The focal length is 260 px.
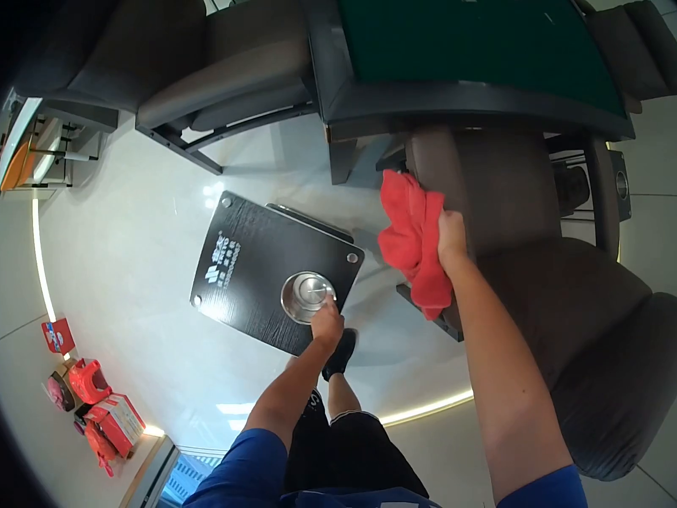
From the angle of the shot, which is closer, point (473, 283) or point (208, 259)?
point (473, 283)

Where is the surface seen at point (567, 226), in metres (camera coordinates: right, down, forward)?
(0.783, -0.100, 0.631)

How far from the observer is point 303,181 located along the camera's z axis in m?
1.129

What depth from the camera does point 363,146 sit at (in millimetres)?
1076

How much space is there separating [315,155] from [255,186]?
0.996ft

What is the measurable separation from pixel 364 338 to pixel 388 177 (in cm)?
95.5

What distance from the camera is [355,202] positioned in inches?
44.71

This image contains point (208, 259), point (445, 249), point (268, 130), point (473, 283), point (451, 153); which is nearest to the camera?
point (473, 283)

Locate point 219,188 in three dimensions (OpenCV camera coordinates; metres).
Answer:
(-0.552, -0.298, 1.081)

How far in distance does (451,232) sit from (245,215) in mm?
472

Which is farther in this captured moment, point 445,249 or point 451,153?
point 451,153

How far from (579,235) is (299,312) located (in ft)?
3.138

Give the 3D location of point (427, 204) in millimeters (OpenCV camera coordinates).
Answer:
(131, -75, 365)

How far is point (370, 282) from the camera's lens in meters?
1.207

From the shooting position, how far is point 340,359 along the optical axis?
113.0 centimetres

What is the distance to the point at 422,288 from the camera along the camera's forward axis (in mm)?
400

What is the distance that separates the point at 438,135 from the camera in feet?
1.337

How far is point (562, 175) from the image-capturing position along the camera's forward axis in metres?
0.845

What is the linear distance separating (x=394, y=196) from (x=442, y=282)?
0.572 ft

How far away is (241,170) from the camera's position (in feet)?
3.612

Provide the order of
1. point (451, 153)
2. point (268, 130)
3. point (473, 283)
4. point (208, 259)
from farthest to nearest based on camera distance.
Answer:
point (268, 130), point (208, 259), point (451, 153), point (473, 283)

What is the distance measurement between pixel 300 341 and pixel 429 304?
380mm
